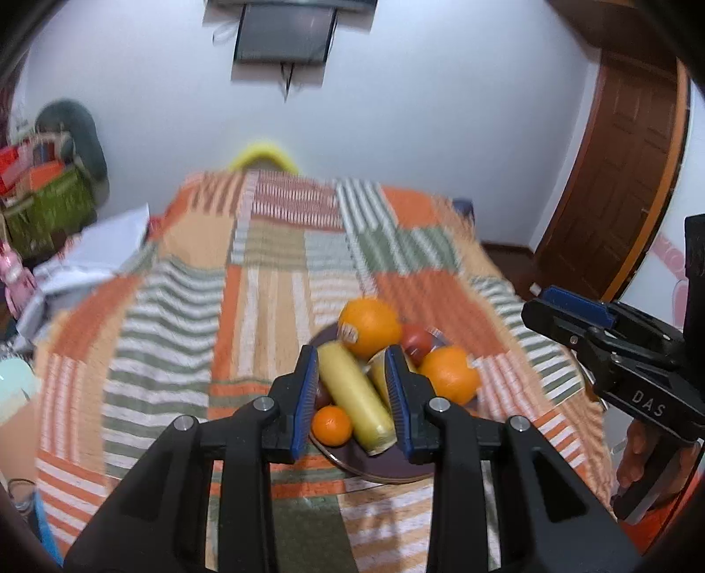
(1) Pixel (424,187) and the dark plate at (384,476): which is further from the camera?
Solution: pixel (424,187)
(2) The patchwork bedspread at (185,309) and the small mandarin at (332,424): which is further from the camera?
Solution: the patchwork bedspread
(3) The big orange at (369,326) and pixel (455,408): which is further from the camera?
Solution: the big orange at (369,326)
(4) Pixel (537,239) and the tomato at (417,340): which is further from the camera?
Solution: pixel (537,239)
